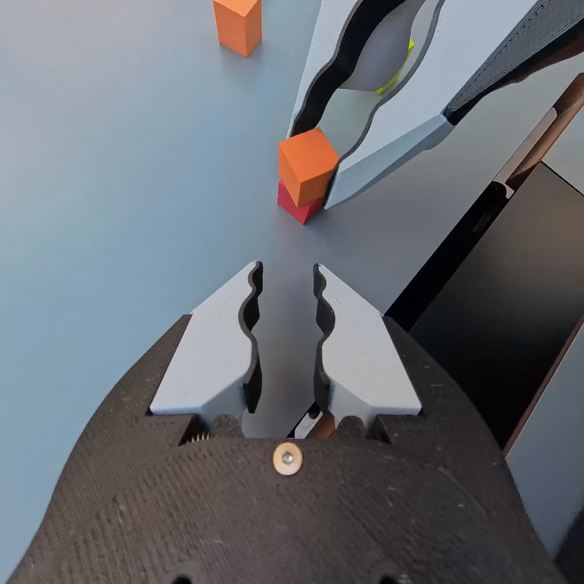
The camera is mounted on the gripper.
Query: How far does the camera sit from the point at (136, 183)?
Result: about 0.167 meters
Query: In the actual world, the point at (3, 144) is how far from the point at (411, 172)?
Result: about 0.285 meters
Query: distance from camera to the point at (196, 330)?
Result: about 0.088 meters
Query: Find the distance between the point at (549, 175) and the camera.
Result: about 0.203 meters
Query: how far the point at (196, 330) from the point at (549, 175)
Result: about 0.295 meters
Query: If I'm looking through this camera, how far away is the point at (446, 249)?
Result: about 0.185 meters
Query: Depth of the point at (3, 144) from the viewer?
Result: about 0.162 meters
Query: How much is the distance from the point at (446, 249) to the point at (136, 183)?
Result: about 0.227 meters
